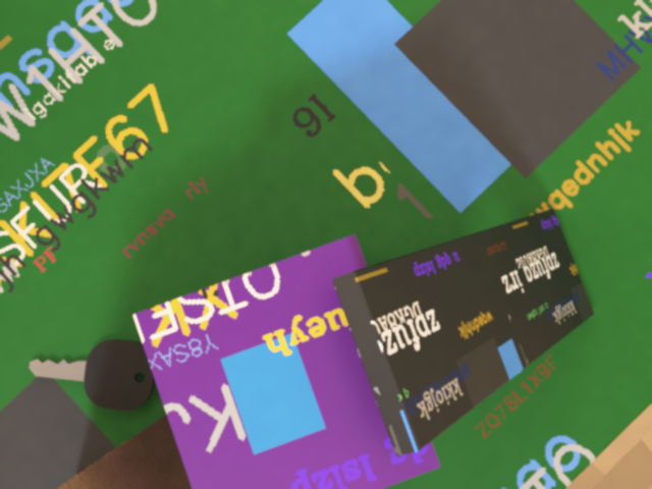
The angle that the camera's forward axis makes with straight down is 4 deg.
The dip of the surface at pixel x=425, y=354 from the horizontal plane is 54 deg.
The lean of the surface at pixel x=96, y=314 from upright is 90 deg.
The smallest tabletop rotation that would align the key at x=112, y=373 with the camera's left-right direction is 6 deg.
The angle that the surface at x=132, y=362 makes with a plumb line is 90 deg.
